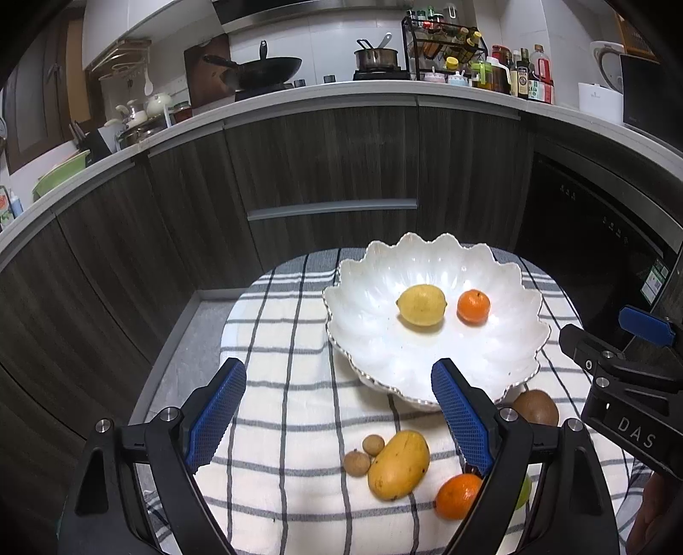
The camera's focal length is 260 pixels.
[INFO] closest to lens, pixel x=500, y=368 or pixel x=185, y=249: pixel x=500, y=368
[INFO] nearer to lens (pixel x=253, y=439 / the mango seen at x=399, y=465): mango seen at x=399, y=465
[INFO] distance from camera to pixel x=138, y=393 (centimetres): 68.5
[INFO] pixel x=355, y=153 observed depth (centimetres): 71.2
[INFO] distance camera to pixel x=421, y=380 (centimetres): 28.1
